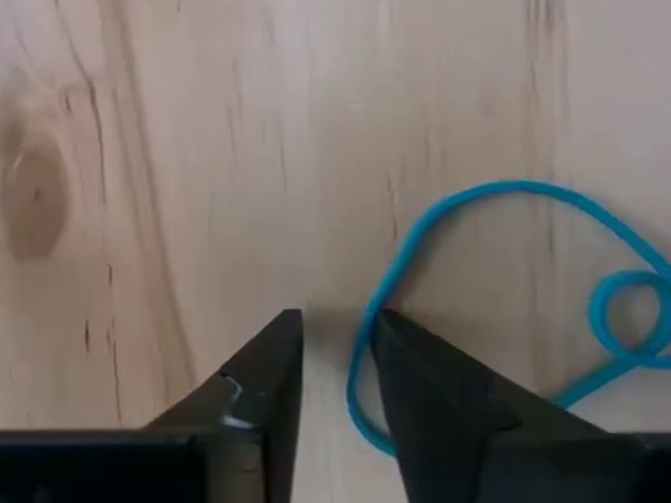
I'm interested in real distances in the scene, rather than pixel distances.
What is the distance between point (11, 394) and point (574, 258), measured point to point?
Looks like 13.1 centimeters.

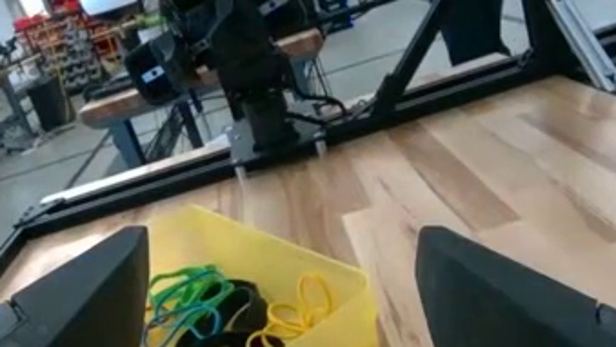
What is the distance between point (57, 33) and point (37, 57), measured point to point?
Looks like 25.3 centimeters.

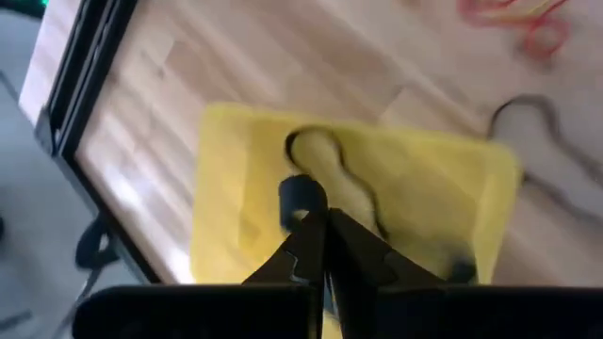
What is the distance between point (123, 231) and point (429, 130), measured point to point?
Looks like 44.2 centimeters.

